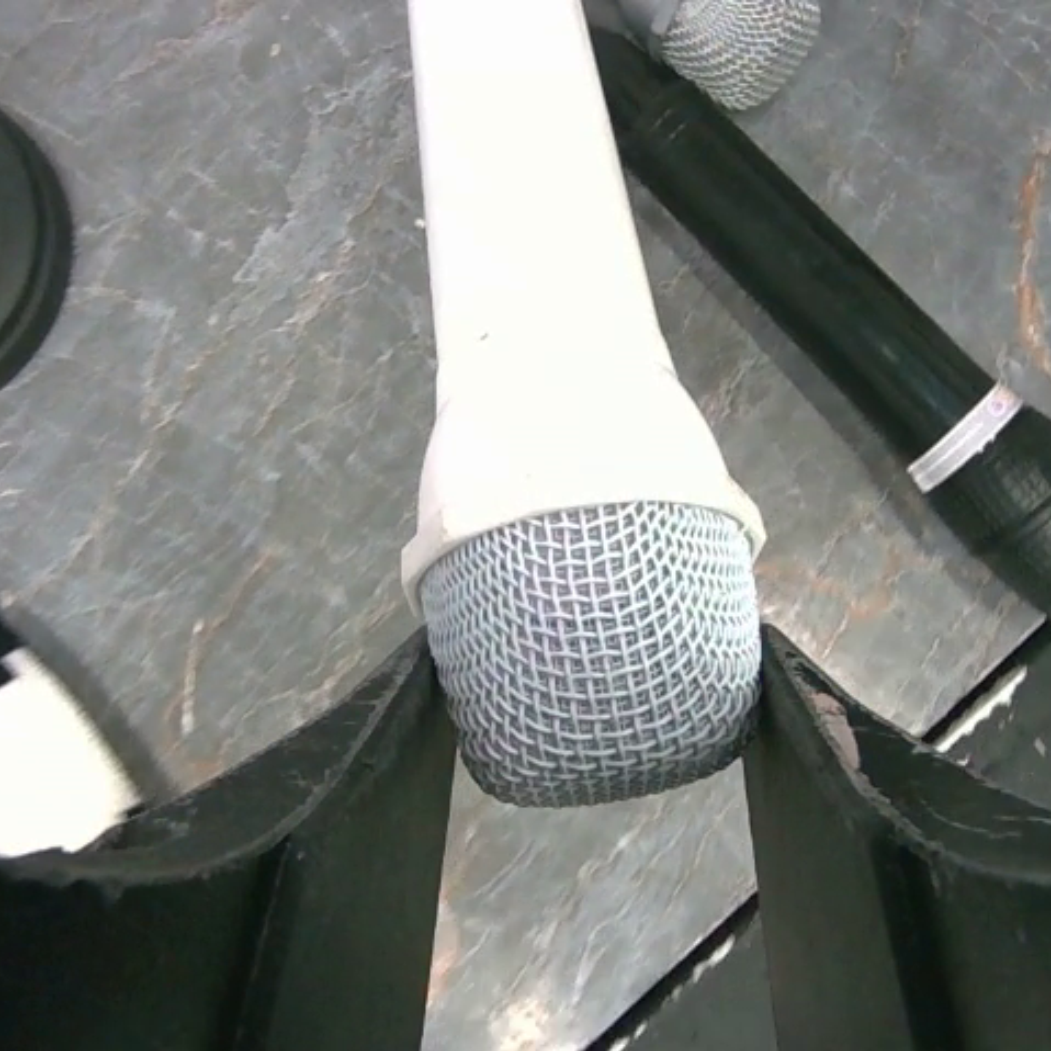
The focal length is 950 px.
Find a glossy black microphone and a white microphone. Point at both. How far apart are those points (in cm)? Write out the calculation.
Glossy black microphone: pixel (1025, 494), depth ~ 26.4 cm
White microphone: pixel (749, 64), depth ~ 27.4 cm
Difference across the image ~ 14.6 cm
Depth difference = 27.4 - 26.4 = 1.0 cm
Straight-line distance = sqrt(difference across the image**2 + depth difference**2) = sqrt(14.6**2 + 1.0**2) = 14.6 cm
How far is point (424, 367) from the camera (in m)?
0.294
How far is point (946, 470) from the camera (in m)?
0.270
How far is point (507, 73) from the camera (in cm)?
15.6
